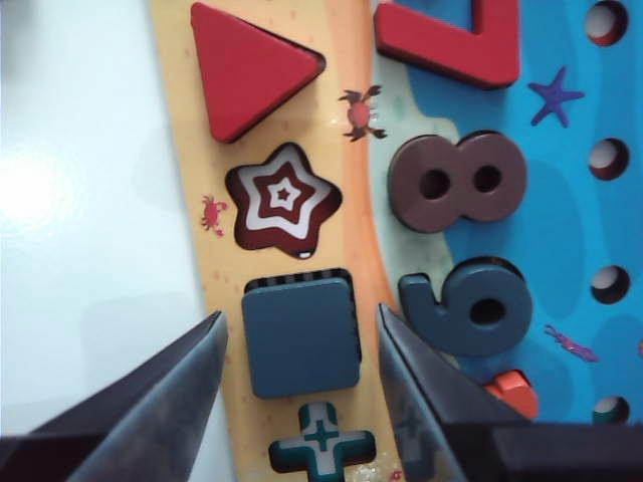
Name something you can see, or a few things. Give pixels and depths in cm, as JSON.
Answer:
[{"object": "dark navy cube", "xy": [302, 336], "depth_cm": 13.8}]

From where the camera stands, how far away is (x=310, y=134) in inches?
5.29

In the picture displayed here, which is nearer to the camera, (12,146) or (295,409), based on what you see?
(12,146)

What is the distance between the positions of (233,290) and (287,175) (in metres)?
0.04

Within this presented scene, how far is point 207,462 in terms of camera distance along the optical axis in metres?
0.15

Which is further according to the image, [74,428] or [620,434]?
[74,428]

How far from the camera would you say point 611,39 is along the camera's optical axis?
13.3cm

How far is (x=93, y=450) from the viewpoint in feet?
0.25

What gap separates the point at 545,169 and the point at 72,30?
0.14m

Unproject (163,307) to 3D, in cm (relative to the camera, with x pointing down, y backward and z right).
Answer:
(2.1, -14.1, -5.1)

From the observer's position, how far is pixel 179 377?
10.4cm

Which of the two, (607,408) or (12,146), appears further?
(607,408)

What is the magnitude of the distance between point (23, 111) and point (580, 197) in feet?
0.53

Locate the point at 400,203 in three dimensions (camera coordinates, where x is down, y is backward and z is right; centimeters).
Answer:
(-1.1, -13.2, 2.1)

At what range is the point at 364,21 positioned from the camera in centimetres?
12.9

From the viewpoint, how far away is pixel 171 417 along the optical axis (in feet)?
0.33

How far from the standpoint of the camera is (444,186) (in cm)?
13.3
